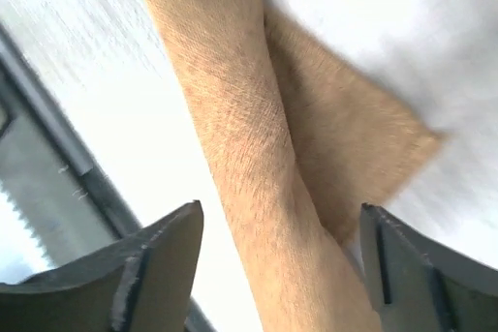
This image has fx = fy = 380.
right of the claw: the brown woven fabric napkin at 304,141?
1: No
2: Yes

2

What's the camera's distance to the brown woven fabric napkin at 304,141?
1: 0.151m
2: 0.075m
3: 0.214m
4: 0.107m

3

